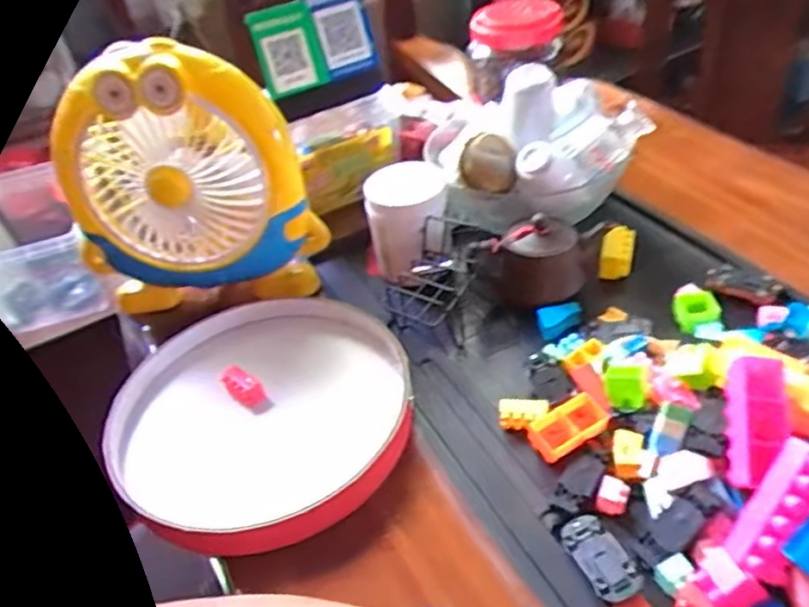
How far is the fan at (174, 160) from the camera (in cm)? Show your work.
Opposite edges: (54, 174), (302, 174)
Physical span ≈ 25.0 cm
Span in the image = 302 − 54 = 248 px
Focal length ≈ 650 px
Distance = focal length × physical span / span in the image = 650 × 25.0 / 248 = 65.5 cm
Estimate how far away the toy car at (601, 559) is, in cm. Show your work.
Opposite edges: (574, 518), (630, 598)
Physical span ≈ 6.9 cm
Span in the image = √((630 − 574)² + (598 − 518)²) = 98 px
Distance = focal length × physical span / span in the image = 650 × 6.9 / 98 = 45.8 cm
